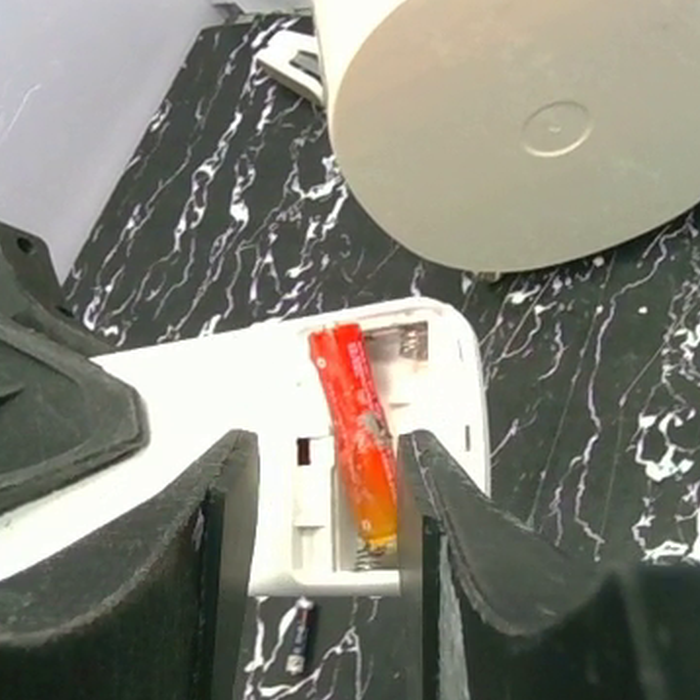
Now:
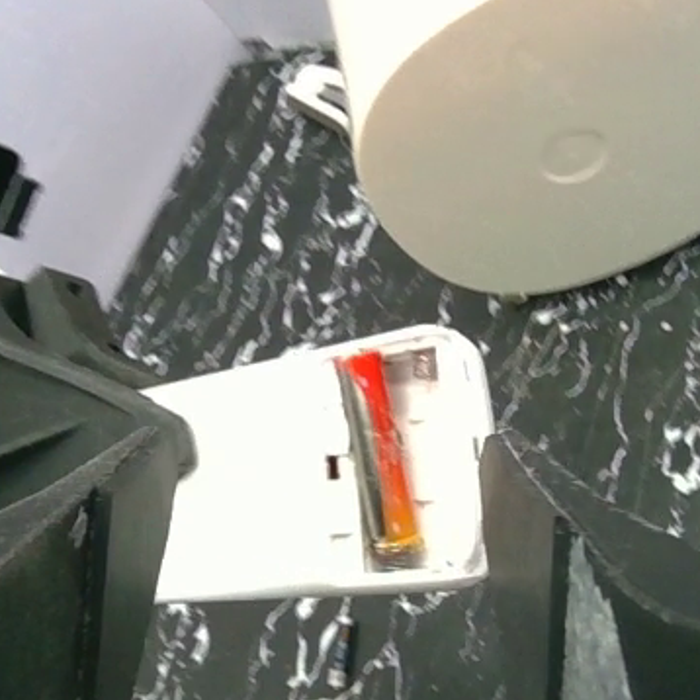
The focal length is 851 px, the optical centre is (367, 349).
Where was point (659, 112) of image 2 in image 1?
[646, 86]
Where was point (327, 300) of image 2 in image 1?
[295, 274]
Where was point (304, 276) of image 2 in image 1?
[271, 248]
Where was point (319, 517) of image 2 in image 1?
[286, 506]
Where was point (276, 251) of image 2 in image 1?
[243, 222]
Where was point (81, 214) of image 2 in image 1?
[41, 178]
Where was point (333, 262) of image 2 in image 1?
[302, 235]
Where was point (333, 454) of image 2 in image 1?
[304, 437]
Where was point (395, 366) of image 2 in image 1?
[378, 342]
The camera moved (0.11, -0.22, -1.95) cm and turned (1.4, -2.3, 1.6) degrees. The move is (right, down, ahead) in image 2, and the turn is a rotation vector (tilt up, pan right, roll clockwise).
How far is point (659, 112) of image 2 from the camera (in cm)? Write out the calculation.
In image 1: (646, 86)
Lens distortion: small
With the camera's turn undone = (646, 86) rotated by (-1.4, 2.3, -1.6) degrees = (675, 97)
Parallax in x = 675 - 659 = 16 px
Pixels from centre = 675 - 367 = 308 px
Depth = (focal length × move right - pixels from centre × move ahead) / parallax = (851 × 0.11 - 308 × (-1.95)) / 16 = (93.61 - (-600.6)) / 16 = 694.21 / 16 = 43.4 cm
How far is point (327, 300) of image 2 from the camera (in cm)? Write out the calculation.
In image 1: (295, 274)
Lens distortion: small
With the camera's turn undone = (295, 274) rotated by (-1.4, 2.3, -1.6) degrees = (328, 297)
Parallax in y = 297 - 300 = -3 px, too small to triangulate
Depth by eye ≈ 69.1 cm
